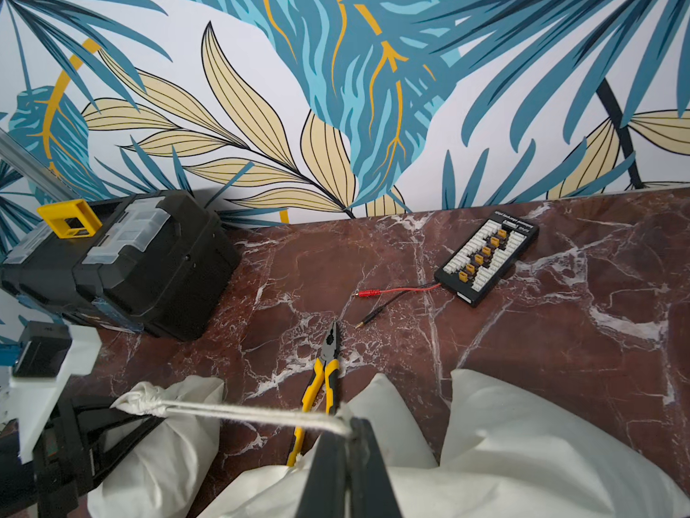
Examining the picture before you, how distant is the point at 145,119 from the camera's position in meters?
0.547

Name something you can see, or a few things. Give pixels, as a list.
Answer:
- drawstring (246, 414)

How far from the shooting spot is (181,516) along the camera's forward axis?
33.2 centimetres

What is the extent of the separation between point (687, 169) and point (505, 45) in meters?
0.310

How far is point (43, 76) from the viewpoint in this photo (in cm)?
52.2

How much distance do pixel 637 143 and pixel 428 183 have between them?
27.4 cm

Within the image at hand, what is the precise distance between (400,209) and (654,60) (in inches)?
14.07

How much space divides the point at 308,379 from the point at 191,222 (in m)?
0.313

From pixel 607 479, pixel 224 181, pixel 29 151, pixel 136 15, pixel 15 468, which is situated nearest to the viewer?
pixel 607 479

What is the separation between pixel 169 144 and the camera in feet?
1.887

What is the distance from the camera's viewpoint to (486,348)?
1.244ft

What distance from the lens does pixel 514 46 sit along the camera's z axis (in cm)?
36.3

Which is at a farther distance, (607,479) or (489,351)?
(489,351)

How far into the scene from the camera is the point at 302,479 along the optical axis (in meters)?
0.227

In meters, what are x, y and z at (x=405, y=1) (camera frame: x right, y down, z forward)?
(0.069, -0.275, 0.353)

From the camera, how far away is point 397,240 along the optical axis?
53.0 centimetres

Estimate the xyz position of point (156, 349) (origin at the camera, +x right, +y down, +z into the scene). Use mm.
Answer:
(-345, 154, 574)

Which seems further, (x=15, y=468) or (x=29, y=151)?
(x=29, y=151)
